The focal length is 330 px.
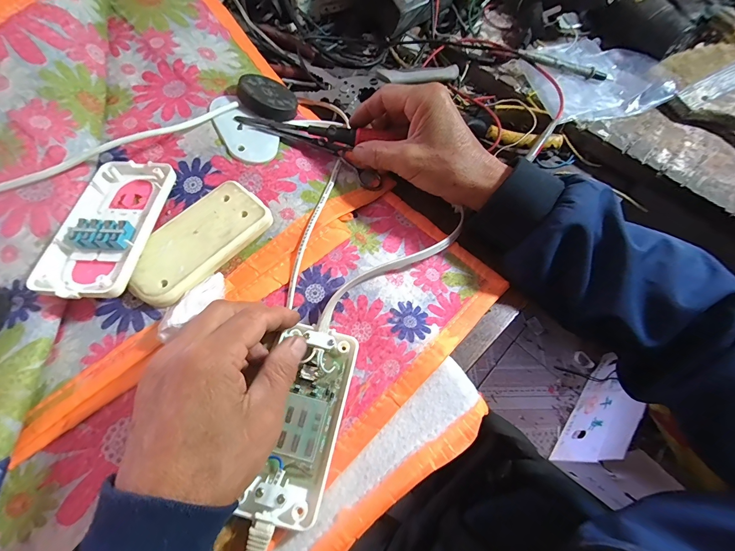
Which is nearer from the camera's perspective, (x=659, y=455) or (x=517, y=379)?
(x=659, y=455)

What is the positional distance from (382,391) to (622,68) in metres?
0.478

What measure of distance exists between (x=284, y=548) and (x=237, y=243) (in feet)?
0.692

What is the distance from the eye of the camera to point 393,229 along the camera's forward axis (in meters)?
0.324

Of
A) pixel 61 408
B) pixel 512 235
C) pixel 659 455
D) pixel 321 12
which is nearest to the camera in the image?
pixel 61 408

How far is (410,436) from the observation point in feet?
0.780

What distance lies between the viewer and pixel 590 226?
26.0 cm

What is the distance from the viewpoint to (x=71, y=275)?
239mm

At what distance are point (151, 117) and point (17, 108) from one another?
90 millimetres

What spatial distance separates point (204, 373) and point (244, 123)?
24.4 cm

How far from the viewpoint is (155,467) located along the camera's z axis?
154 millimetres

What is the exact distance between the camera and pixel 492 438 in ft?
1.600

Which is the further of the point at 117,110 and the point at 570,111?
the point at 570,111

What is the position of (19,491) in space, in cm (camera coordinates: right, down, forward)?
(-21.3, 13.2, 20.4)

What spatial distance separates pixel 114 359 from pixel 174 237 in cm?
9.5

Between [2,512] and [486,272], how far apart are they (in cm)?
37.6

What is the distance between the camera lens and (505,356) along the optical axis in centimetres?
110.4

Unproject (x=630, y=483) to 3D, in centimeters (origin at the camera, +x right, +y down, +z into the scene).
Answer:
(59.7, 47.3, 75.5)

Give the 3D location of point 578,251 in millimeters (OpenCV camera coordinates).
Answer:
(168, -19, 265)

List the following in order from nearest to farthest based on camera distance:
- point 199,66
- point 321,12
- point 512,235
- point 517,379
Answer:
point 512,235 → point 199,66 → point 321,12 → point 517,379

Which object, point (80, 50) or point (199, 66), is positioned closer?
point (80, 50)

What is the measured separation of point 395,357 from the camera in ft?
0.841

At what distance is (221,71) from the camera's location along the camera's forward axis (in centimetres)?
34.6
